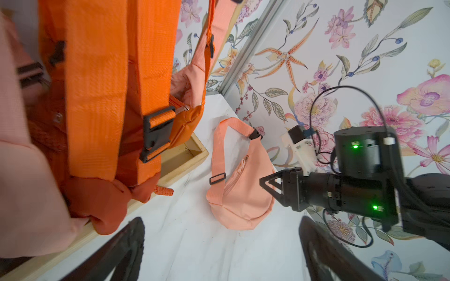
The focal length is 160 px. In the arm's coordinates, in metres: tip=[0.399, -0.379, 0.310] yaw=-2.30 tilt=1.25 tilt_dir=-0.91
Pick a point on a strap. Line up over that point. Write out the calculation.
Strap: pixel (96, 19)
Spot straight below the gripper: (144, 267)
Gap right in the image ≈ -0.104 m
Gap up in the image ≈ 0.085 m
Image right, in the arm's axes = (cos(yaw), sin(yaw)) = (cos(-2.30), sin(-2.30)) = (-0.666, -0.746)
Image up, in the arm's axes = (-sin(yaw), cos(yaw)) = (0.746, -0.666)
Move = gap right × image right + gap up × image up = -0.104 × (-0.666, -0.746) + 0.085 × (0.746, -0.666) = (0.133, 0.021) m
New position = tip + move = (0.399, -0.379) + (0.133, 0.021) = (0.532, -0.358) m
Distance to move = √(0.133² + 0.021²) = 0.135 m
Lined up before moving (within 0.02 m)? 0.135 ≥ 0.02, so no
